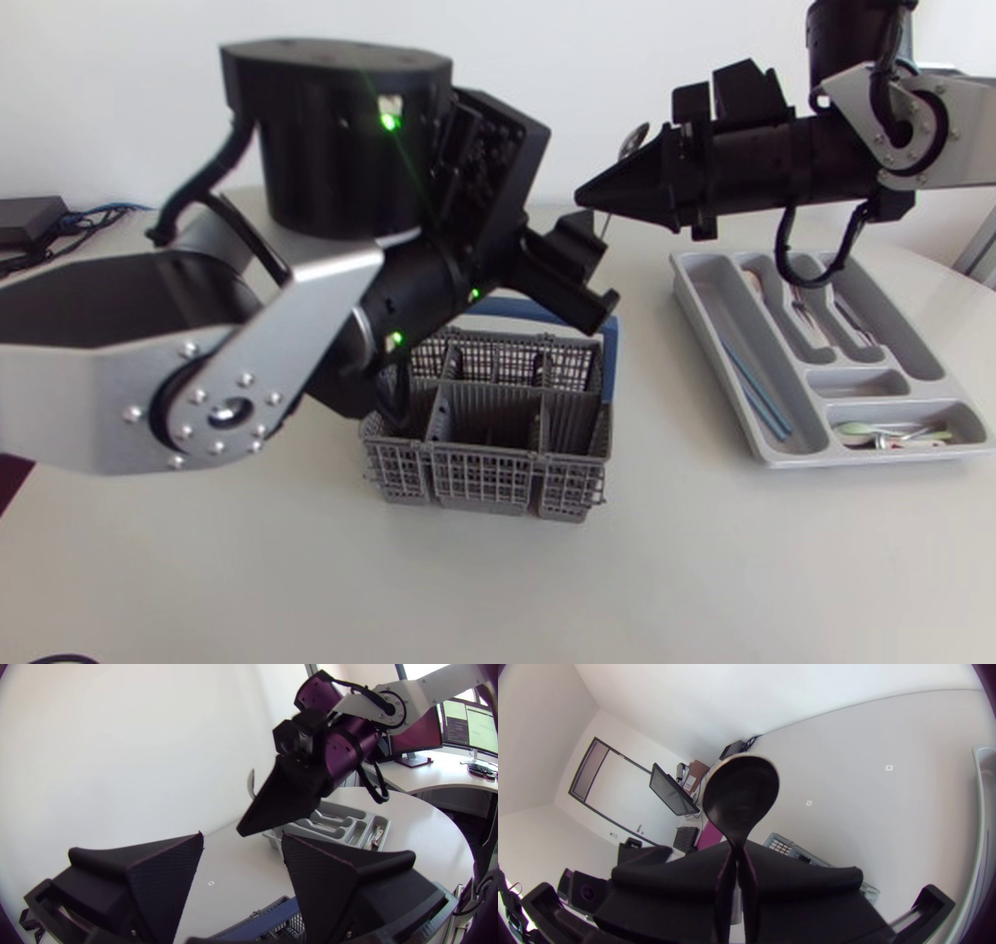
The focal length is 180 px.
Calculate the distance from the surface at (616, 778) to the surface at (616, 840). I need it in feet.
3.3 ft or so.
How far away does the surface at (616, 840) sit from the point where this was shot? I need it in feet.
Estimated at 7.6 ft.
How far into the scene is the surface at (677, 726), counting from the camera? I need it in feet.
It's roughly 4.9 ft from the lens.
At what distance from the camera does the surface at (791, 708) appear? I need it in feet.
Maybe 2.2 ft.
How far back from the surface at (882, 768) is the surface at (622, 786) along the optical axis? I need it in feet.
About 6.8 ft.
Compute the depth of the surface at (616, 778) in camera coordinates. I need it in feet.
About 7.5 ft.
